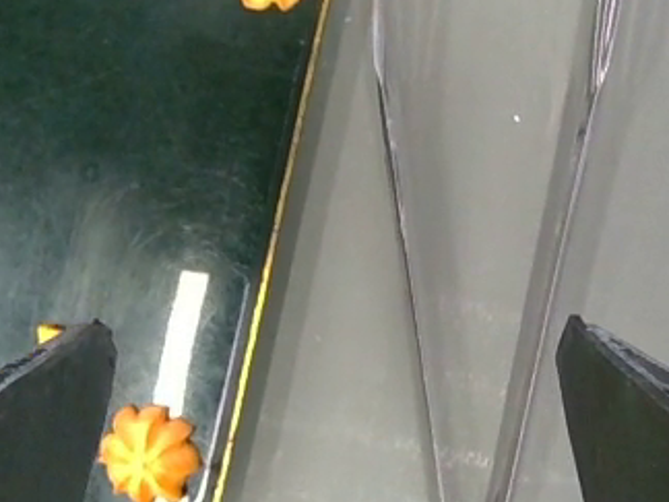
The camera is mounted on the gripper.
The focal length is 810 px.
estimated depth of the tray near [67, 122] ... 0.37 meters.
distance point [480, 75] to the tray near [67, 122] ... 0.19 meters.
point [360, 172] camera range ... 0.36 meters.
farther from lens, point [91, 259] or point [13, 383] ... Point [91, 259].
point [480, 75] distance from viewpoint ... 0.36 meters.
distance from camera to point [542, 240] ... 0.35 meters.
straight-line distance point [542, 240] to point [13, 383] ... 0.28 meters.
